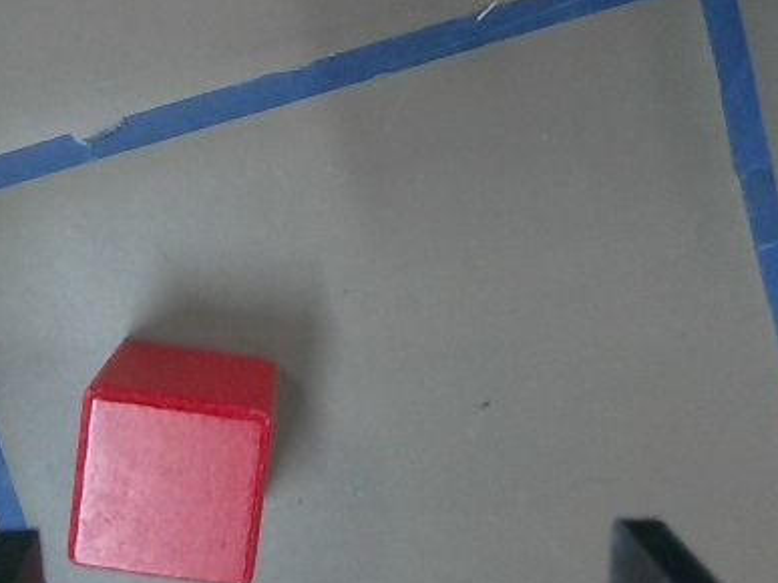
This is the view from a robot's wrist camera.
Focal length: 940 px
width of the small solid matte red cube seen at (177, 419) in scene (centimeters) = 4.9
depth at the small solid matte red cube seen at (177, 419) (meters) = 0.239
